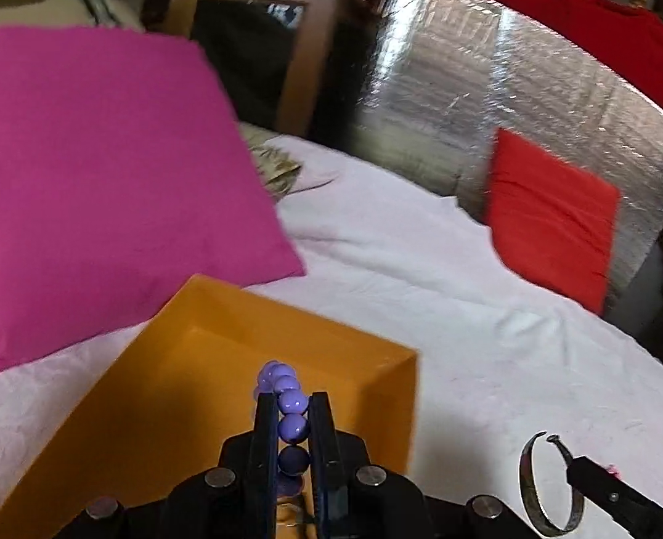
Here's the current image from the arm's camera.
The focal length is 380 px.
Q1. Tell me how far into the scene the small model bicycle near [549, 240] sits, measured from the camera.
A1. can't see any small model bicycle

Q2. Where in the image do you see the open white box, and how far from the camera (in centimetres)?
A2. no open white box in view

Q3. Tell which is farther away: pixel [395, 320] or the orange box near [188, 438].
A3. pixel [395, 320]

